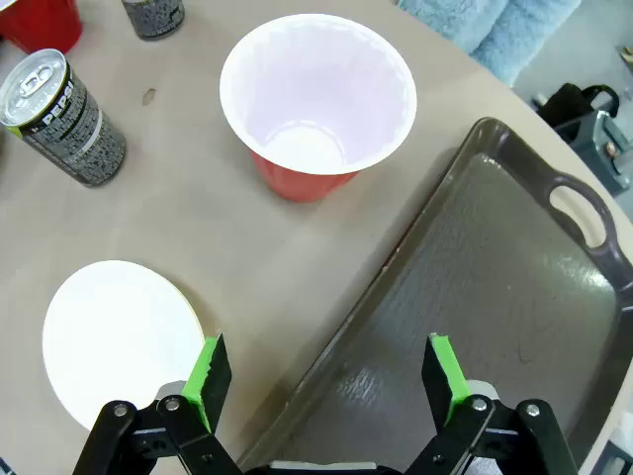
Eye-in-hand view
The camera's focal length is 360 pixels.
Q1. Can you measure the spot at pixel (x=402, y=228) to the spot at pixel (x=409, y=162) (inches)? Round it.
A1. 2

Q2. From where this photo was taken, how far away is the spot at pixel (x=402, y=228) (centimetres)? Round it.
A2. 27

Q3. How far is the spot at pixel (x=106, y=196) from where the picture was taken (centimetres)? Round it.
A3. 25

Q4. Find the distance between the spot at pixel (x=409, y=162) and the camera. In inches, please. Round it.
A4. 11

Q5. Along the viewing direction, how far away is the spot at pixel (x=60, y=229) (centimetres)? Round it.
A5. 24

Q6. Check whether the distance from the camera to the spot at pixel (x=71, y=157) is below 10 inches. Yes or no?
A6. Yes.

